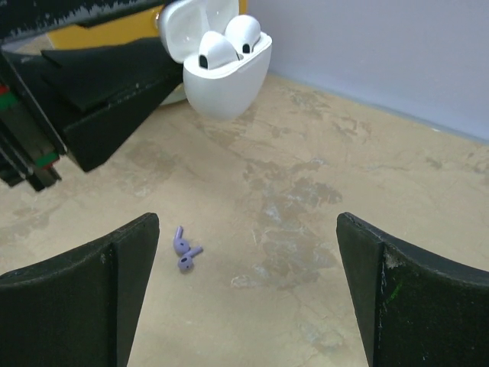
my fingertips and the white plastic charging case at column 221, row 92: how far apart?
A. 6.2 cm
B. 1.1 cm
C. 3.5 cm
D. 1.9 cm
A
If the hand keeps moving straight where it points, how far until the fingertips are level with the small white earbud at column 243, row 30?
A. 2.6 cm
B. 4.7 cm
B
